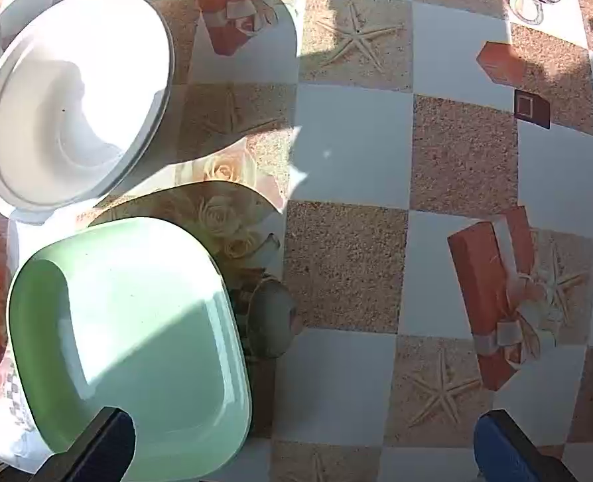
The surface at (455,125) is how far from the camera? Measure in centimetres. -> 30.7 cm
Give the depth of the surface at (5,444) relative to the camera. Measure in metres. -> 0.343 m
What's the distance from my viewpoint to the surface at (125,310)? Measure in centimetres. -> 31.6 cm
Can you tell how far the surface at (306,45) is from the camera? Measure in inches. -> 12.8 in
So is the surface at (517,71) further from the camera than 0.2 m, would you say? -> yes
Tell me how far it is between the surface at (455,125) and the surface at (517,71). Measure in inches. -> 3.6 in
